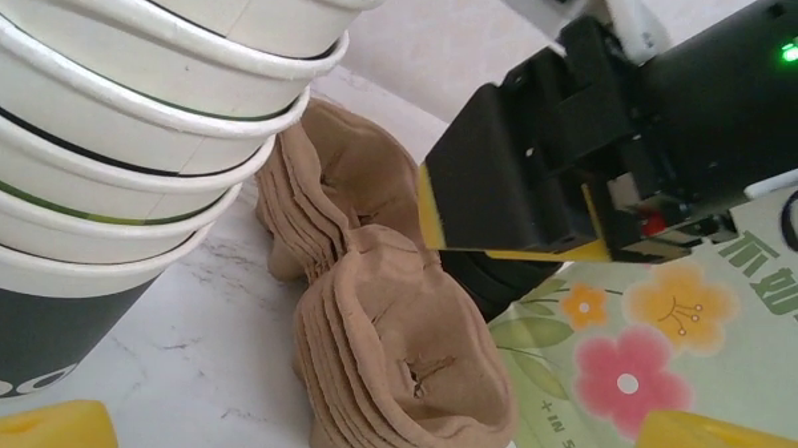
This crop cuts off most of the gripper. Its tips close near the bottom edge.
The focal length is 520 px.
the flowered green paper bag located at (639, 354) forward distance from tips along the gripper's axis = 17.7 centimetres
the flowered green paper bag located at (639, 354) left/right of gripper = Right
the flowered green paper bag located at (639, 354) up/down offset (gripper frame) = Down: 12.2 centimetres
